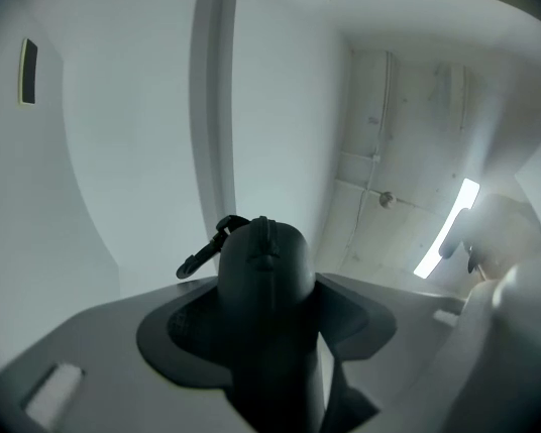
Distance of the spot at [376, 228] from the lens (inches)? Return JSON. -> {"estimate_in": 76.7}
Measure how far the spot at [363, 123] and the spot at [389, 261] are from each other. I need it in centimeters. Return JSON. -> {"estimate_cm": 201.5}
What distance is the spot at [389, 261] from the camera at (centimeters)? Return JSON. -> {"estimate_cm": 195.6}
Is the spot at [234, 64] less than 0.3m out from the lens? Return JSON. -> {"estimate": false}
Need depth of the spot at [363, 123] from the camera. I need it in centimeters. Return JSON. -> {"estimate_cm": 148.5}
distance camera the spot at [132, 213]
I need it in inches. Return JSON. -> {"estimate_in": 24.6}
